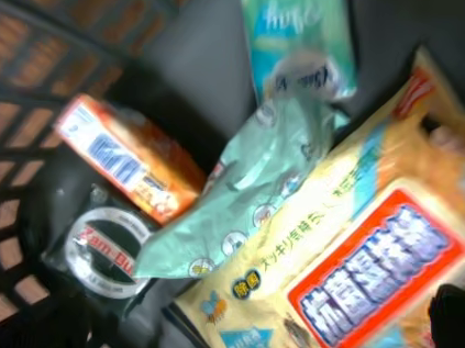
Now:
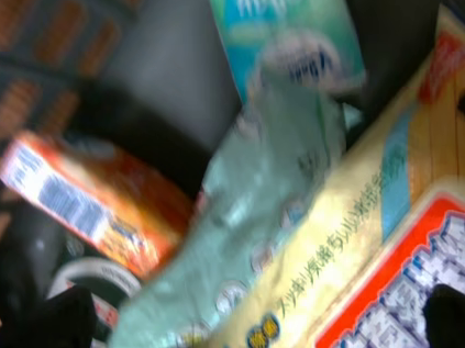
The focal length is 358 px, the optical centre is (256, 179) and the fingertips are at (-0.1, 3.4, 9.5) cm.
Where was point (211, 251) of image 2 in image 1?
[222, 207]
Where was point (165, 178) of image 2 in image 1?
[183, 149]
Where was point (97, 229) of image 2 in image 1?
[131, 180]
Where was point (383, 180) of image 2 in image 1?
[358, 174]
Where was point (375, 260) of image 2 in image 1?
[343, 235]
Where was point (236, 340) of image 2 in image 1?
[223, 288]
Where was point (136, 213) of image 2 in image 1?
[166, 171]
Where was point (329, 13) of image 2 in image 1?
[335, 39]
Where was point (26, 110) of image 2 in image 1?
[85, 77]
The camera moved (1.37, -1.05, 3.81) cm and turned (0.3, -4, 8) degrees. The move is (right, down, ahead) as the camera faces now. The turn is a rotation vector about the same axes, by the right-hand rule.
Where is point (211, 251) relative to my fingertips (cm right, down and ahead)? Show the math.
Match in image 1: (222, 207)
Lens distortion: small
Corrected for the turn = (222, 207) rotated by (-0.3, 4, -8) degrees = (251, 211)
Shift in x = 251 - 211 = 40 px
Pixels from centre = 251 - 256 = -5 px
Depth = (focal length * move right - pixels from centre * move ahead) / shift = (358 * 1.37 - (-5) * 3.81) / 40 = (490.46 - (-19.05)) / 40 = 509.51 / 40 = 12.7 cm
Right of the camera = (x - centre x) * depth / focal length = (211 - 256) * 12.7 / 358 = -1.6 cm
Down from the camera = (y - centre y) * depth / focal length = (251 - 179) * 12.7 / 358 = 2.6 cm
Offset = (right, down, depth) - fingertips = (-1.6, 2.6, 12.7) - (-0.1, 3.4, 9.5) = (-1.5, -0.8, 3.2) cm
If I closed now, would that point be between the fingertips? no
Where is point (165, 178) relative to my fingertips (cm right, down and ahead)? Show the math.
Match in image 1: (183, 149)
Lens distortion: small
Corrected for the turn = (183, 149) rotated by (-0.3, 4, -8) degrees = (205, 160)
Shift in x = 205 - 165 = 40 px
Pixels from centre = 205 - 256 = -51 px
Depth = (focal length * move right - pixels from centre * move ahead) / shift = (358 * 1.37 - (-51) * 3.81) / 40 = (490.46 - (-194.31)) / 40 = 684.77 / 40 = 17.1 cm
Right of the camera = (x - centre x) * depth / focal length = (165 - 256) * 17.1 / 358 = -4.3 cm
Down from the camera = (y - centre y) * depth / focal length = (178 - 179) * 17.1 / 358 = 0.0 cm
Offset = (right, down, depth) - fingertips = (-4.3, 0.0, 17.1) - (-0.1, 3.4, 9.5) = (-4.2, -3.4, 7.6) cm
If I closed now, would that point be between the fingertips? no
